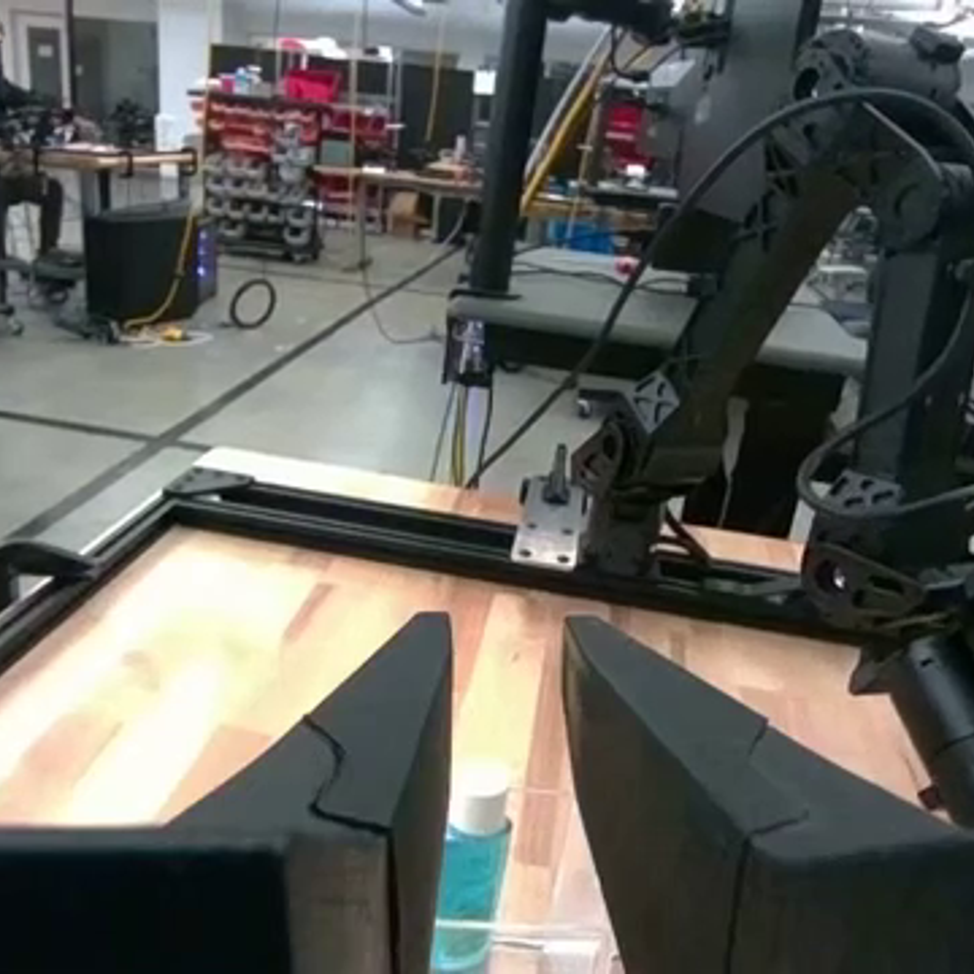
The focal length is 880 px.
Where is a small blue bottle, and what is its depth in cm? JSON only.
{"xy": [477, 840], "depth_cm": 33.9}
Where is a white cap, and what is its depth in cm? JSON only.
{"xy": [482, 780], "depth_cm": 34.4}
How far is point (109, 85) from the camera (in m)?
4.733
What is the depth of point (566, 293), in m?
1.069
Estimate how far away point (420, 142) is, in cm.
503.8
